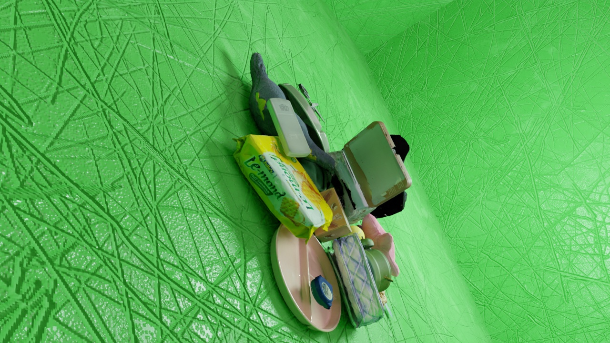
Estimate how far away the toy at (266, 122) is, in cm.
103.9
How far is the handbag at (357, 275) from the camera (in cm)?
97.2
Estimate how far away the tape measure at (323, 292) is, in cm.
82.8
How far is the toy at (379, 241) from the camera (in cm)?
120.5
